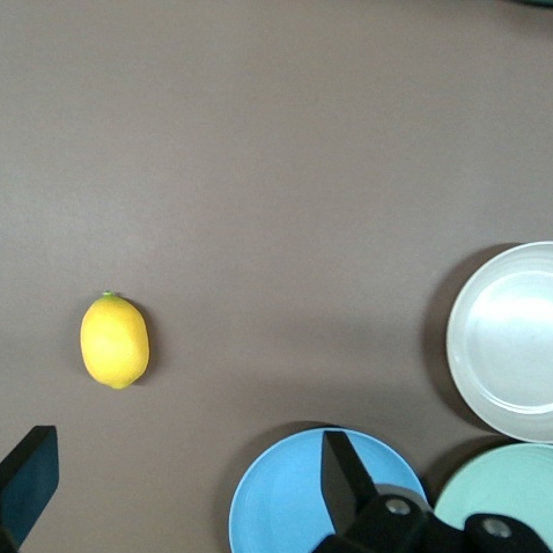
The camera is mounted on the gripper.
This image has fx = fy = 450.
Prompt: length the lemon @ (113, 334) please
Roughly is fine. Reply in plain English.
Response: 89 mm.

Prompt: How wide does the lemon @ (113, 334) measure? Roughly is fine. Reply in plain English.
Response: Just about 61 mm.

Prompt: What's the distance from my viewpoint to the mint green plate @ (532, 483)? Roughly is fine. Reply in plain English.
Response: Looks like 451 mm.

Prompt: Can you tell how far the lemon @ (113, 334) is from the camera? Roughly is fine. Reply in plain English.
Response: It's about 410 mm away.

